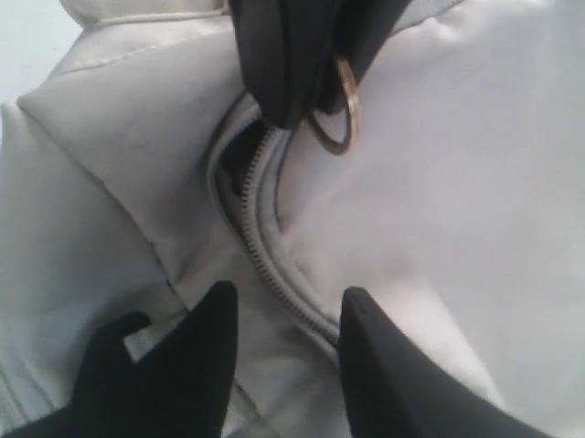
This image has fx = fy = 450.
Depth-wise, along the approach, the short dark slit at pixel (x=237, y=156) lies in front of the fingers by 0.028 metres.
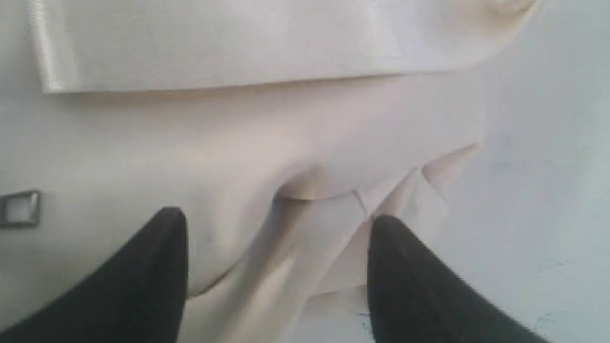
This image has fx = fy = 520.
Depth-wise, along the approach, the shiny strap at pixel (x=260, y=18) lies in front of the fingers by 0.037 metres.
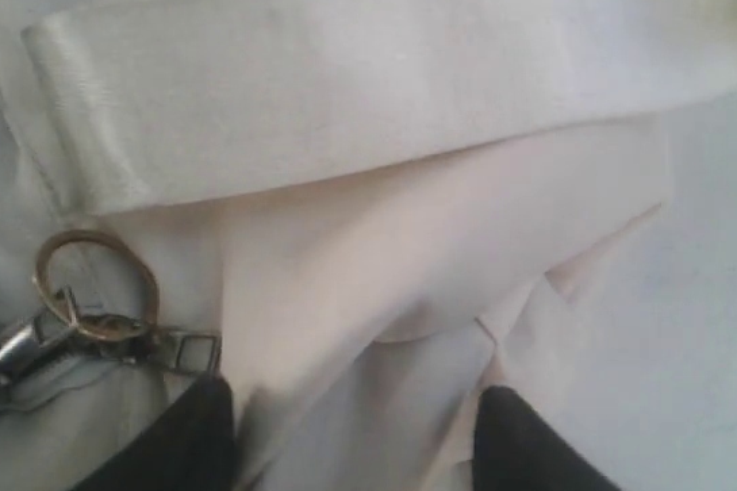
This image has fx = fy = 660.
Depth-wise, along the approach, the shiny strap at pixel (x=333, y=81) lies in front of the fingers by 0.017 metres.
